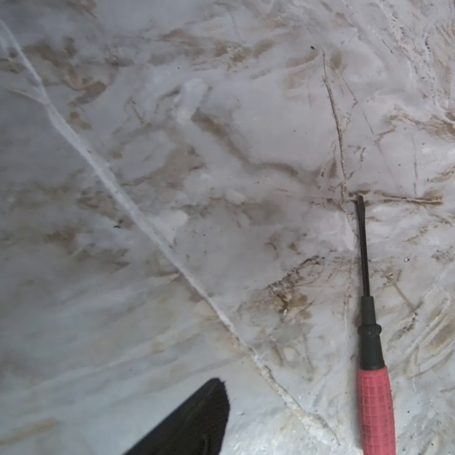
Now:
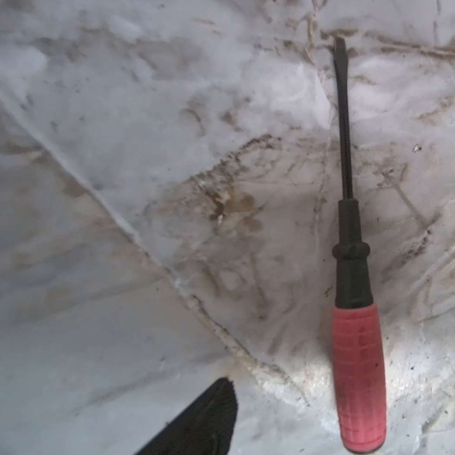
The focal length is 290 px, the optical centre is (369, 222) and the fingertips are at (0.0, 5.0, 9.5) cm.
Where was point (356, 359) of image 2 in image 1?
[376, 403]
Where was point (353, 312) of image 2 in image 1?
[373, 370]
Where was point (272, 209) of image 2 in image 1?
[318, 303]
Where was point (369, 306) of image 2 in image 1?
[382, 366]
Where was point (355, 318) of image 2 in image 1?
[375, 374]
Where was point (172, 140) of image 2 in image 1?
[258, 262]
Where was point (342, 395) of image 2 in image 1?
[367, 431]
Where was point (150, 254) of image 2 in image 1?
[239, 338]
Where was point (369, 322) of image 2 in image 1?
[383, 377]
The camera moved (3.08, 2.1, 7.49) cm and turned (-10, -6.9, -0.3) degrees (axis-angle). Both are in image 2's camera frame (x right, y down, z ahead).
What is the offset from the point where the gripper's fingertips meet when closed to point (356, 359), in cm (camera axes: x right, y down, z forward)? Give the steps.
Same point in image 1: (376, 403)
Lens distortion: small
With the camera's turn undone = (376, 403) rotated by (10, 6.9, 0.3) degrees = (408, 340)
Shift in x = 408 - 356 = 52 px
Pixels from centre = 408 - 369 = 39 px
Depth = (focal length × move right - pixels from centre × move ahead) / shift = (290 × 3.08 - 39 × 7.49) / 52 = (893.2 - 292.11) / 52 = 601.09 / 52 = 11.6 cm
Right of the camera ≈ -0.5 cm
Down from the camera ≈ 5.1 cm
Offset = (right, down, depth) - fingertips = (-0.5, 5.1, 11.6) - (0.0, 5.0, 9.5) = (-0.5, 0.1, 2.1) cm
If I closed now, would that point be between the fingertips? no
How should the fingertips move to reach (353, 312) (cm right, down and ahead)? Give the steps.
Same point in image 1: (373, 370)
Lens distortion: small
With the camera's turn undone = (373, 370) rotated by (10, 6.9, 0.3) degrees = (406, 312)
Shift in x = 406 - 353 = 53 px
Pixels from centre = 406 - 369 = 37 px
Depth = (focal length × move right - pixels from centre × move ahead) / shift = (290 × 3.08 - 37 × 7.49) / 53 = (893.2 - 277.13) / 53 = 616.07 / 53 = 11.6 cm
Right of the camera ≈ -0.6 cm
Down from the camera ≈ 3.4 cm
Offset = (right, down, depth) - fingertips = (-0.6, 3.4, 11.6) - (0.0, 5.0, 9.5) = (-0.6, -1.6, 2.1) cm
If I closed now, would that point be between the fingertips? no
